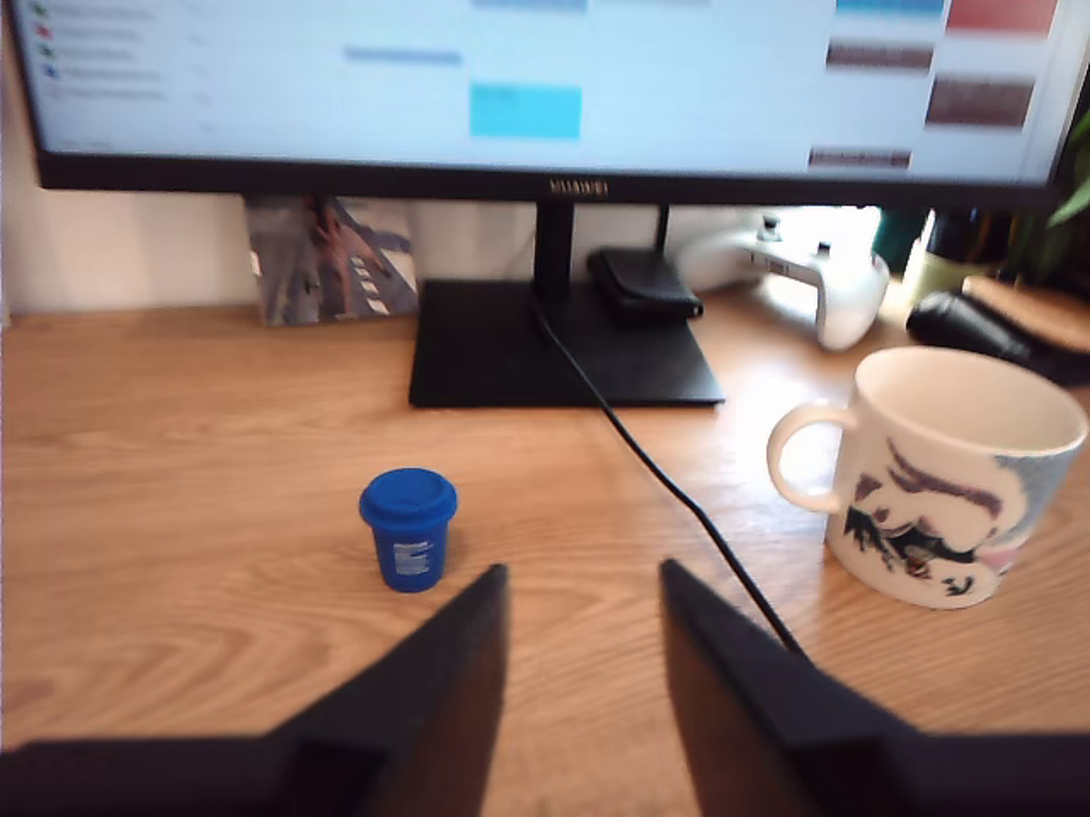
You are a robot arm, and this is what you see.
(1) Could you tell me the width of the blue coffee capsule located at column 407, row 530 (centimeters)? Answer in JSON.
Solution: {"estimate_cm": 2.8}
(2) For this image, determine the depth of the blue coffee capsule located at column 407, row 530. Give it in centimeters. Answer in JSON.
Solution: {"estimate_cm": 27.2}
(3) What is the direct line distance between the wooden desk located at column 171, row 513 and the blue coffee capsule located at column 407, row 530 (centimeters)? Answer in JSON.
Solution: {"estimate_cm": 12.7}
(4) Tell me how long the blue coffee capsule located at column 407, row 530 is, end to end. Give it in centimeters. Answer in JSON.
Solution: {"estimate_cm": 4.7}
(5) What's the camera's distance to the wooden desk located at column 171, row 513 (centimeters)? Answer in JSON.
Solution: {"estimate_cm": 33.2}
